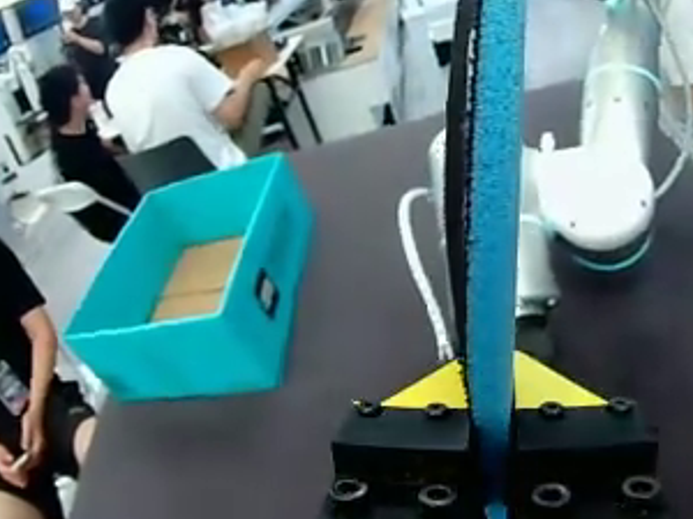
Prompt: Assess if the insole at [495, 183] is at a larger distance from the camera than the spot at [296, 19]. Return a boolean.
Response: False

